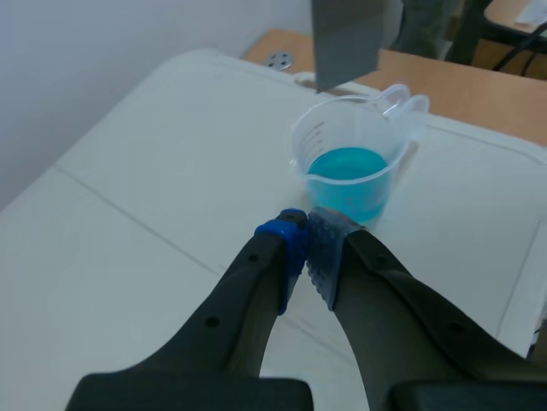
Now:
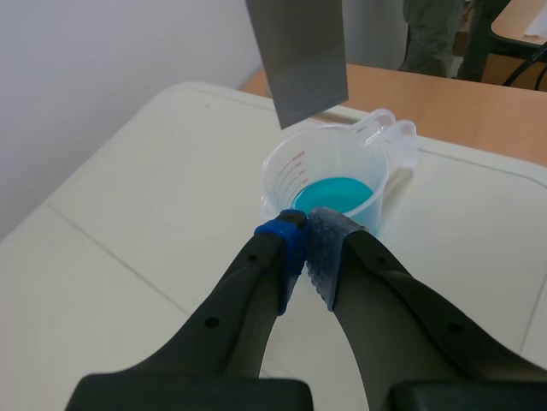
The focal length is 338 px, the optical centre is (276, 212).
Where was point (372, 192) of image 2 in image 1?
[386, 163]
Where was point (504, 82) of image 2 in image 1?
[494, 67]
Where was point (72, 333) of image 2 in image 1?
[97, 289]
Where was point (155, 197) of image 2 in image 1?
[170, 163]
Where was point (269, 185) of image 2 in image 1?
[296, 150]
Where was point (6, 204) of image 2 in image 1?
[8, 168]
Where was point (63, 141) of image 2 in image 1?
[65, 107]
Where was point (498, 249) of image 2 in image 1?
[494, 215]
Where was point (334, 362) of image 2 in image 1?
hidden
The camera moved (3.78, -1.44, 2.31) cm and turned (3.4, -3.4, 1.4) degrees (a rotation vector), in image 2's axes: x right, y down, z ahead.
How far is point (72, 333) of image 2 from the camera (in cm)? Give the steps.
Same point in image 1: (97, 289)
Lens distortion: small
Corrected for the turn = (97, 289) rotated by (-3.4, 3.4, -1.4) degrees = (122, 312)
Disparity in x = 122 − 72 = 50 px
Pixels from centre = 122 − 276 = -154 px
Depth = (focal length × move right − pixels from centre × move ahead) ÷ disparity = (338 × 3.78 − (-154) × 2.31) ÷ 50 = (1277.64 − (-355.74)) ÷ 50 = 1633.38 ÷ 50 = 32.7 cm
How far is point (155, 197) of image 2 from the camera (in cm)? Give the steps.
Same point in image 1: (170, 163)
Lens distortion: small
Corrected for the turn = (170, 163) rotated by (-3.4, 3.4, -1.4) degrees = (191, 186)
Disparity in x = 191 − 155 = 36 px
Pixels from centre = 191 − 276 = -85 px
Depth = (focal length × move right − pixels from centre × move ahead) ÷ disparity = (338 × 3.78 − (-85) × 2.31) ÷ 36 = (1277.64 − (-196.35)) ÷ 36 = 1473.99 ÷ 36 = 40.9 cm
